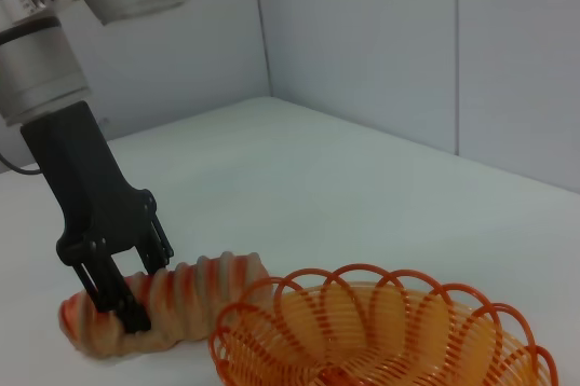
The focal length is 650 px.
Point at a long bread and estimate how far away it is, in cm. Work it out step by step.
Position in the image: (170, 303)
Edge pixels: (157, 273), (175, 345)
Size in pixels = sqrt((175 - 157)**2 + (345 - 273)**2) = 74 px
Actual size ~ 5.0 cm
Distance = focal length * actual size / size in pixels = 650 * 5.0 / 74 = 43.9 cm
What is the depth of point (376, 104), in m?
0.76
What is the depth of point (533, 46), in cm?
53.2
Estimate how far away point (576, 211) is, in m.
0.52
